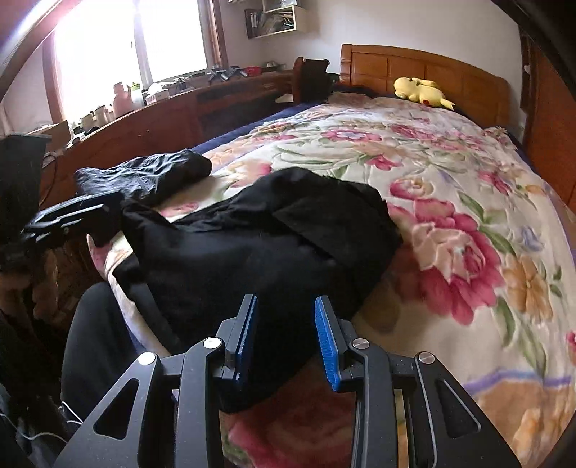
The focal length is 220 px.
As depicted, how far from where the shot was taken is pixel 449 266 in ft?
0.942

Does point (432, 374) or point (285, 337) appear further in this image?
point (285, 337)

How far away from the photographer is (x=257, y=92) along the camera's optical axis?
1.354 m

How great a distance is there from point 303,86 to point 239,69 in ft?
2.175

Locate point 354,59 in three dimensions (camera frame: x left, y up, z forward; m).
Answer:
(-0.504, 1.447, 1.243)

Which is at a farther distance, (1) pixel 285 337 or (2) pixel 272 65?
(2) pixel 272 65

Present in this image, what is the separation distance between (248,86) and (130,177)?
1231mm

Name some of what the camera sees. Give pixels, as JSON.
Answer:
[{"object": "garment", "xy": [259, 245]}]

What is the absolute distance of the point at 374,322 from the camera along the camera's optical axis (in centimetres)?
23.8

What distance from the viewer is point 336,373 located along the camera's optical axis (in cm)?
6.8

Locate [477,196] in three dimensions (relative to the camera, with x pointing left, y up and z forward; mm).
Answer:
(-487, 128, 420)

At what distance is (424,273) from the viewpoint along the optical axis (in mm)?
280

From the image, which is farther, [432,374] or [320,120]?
[320,120]

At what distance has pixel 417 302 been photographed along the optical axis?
0.250m

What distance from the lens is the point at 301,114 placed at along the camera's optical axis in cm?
100.4

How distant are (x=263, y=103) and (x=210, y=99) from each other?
47.7 centimetres

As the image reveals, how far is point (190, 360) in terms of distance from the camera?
0.066 meters

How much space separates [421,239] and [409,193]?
6.46 inches
